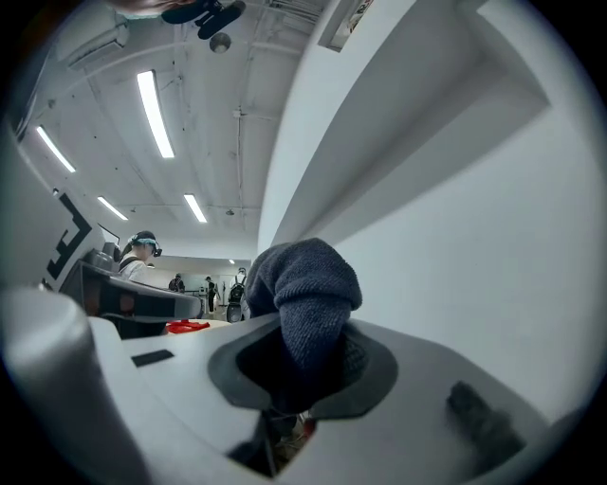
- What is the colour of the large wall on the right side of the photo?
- The wall is white.
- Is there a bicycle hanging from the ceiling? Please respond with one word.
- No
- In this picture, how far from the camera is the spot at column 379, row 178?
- 34.4 centimetres.
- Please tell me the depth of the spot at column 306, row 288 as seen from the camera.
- 7.1 centimetres.
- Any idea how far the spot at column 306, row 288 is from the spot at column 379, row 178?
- 38.8 centimetres.
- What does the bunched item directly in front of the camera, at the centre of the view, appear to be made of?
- It appears to be made of a soft, textured fabric.
